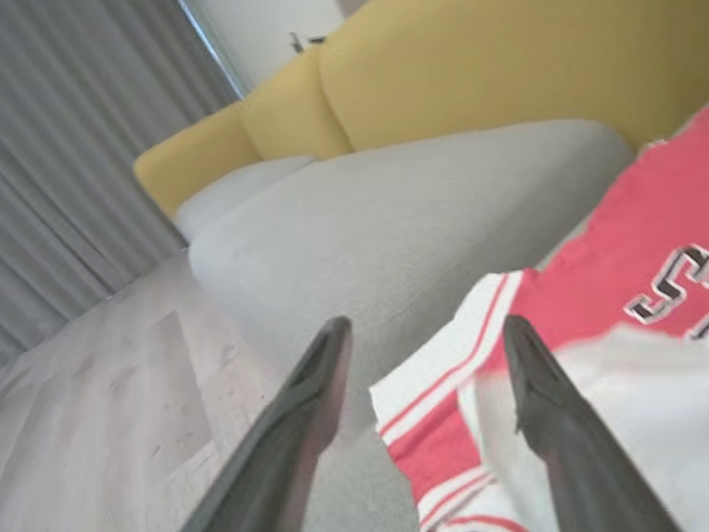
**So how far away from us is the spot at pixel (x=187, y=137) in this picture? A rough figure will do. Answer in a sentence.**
From the viewpoint of this photo, the spot at pixel (x=187, y=137) is 2453 millimeters away.

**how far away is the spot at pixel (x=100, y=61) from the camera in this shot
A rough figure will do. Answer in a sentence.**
The spot at pixel (x=100, y=61) is at a depth of 2913 millimeters.

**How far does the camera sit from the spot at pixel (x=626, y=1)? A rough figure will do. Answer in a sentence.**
The photo places the spot at pixel (x=626, y=1) at a depth of 513 millimeters.

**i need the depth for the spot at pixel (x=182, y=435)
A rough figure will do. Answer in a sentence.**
Relative to the camera, the spot at pixel (x=182, y=435) sits at a depth of 1079 millimeters.

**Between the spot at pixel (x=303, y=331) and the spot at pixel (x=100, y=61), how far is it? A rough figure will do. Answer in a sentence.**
The distance of the spot at pixel (x=100, y=61) from the spot at pixel (x=303, y=331) is about 3178 millimeters.

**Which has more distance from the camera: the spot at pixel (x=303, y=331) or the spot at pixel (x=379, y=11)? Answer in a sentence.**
In this photo, of the spot at pixel (x=379, y=11) and the spot at pixel (x=303, y=331), the more distant one is the spot at pixel (x=379, y=11).

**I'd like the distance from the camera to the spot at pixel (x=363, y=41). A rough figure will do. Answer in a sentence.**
From the look of it, the spot at pixel (x=363, y=41) is 1101 millimeters from the camera.

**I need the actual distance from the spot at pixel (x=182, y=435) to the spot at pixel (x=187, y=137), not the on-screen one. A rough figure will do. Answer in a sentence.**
Measured point to point, the spot at pixel (x=182, y=435) and the spot at pixel (x=187, y=137) are 1844 millimeters apart.

